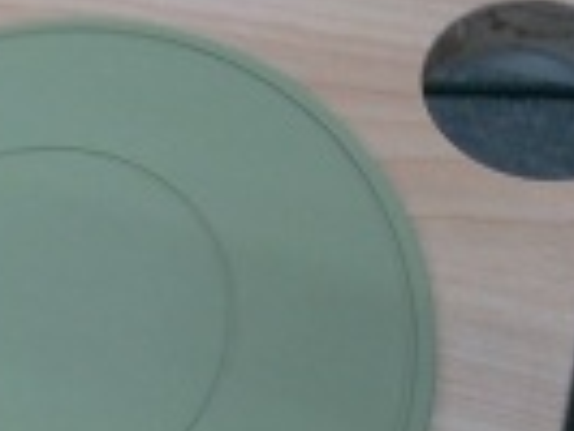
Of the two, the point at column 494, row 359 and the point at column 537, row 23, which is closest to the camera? The point at column 494, row 359
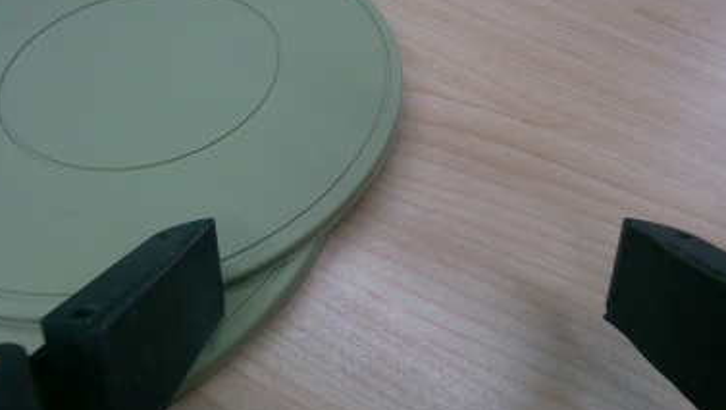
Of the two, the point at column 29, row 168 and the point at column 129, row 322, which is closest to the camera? The point at column 129, row 322
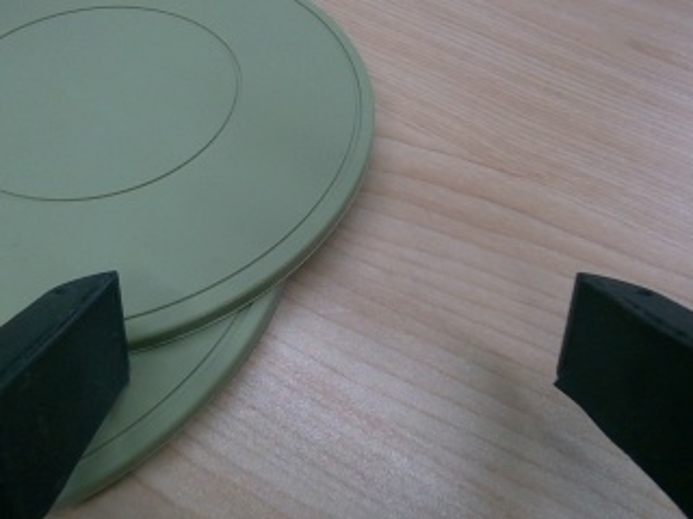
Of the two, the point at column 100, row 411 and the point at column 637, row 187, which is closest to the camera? The point at column 100, row 411
